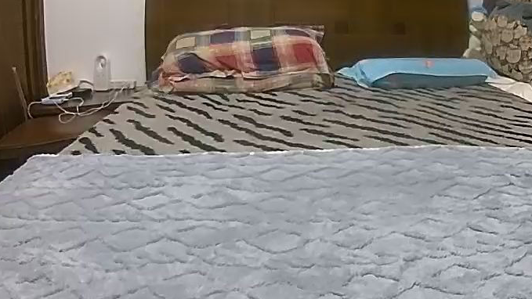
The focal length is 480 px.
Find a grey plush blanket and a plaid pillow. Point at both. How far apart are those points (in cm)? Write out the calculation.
Grey plush blanket: pixel (320, 285), depth ≈ 50.6 cm
Plaid pillow: pixel (249, 58), depth ≈ 171.9 cm
Offset in the image plane ≈ 63.1 cm
Depth offset = 171.9 − 50.6 = 121.3 cm
Straight-line distance = √(offset in the image plane² + depth offset²) = √(63.1² + 121.3²) = 136.7 cm
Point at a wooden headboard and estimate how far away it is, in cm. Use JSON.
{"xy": [302, 3], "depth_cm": 202.9}
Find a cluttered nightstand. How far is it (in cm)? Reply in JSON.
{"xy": [65, 105], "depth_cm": 172.4}
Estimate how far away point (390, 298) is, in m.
0.482
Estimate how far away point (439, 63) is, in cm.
187.0
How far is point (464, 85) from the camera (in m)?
1.852
